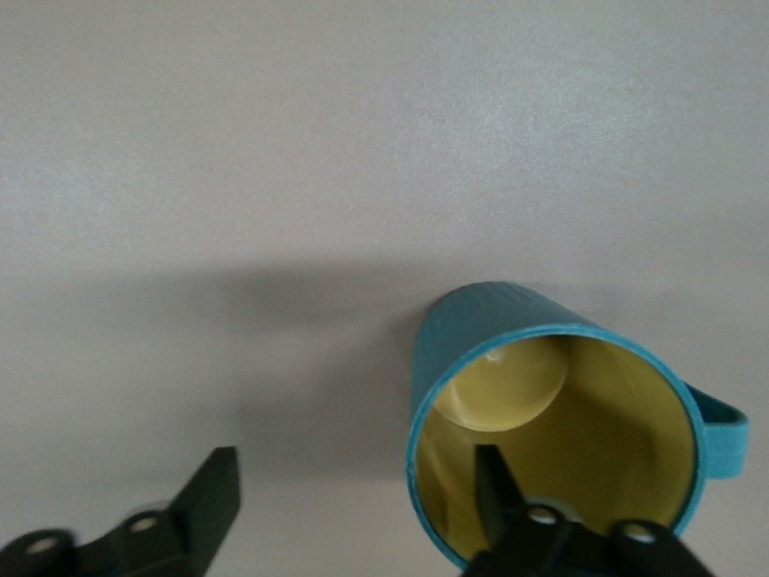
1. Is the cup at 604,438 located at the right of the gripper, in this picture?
Yes
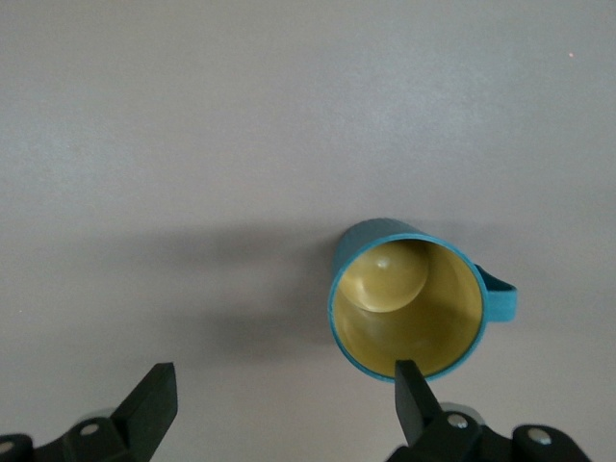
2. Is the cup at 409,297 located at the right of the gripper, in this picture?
Yes
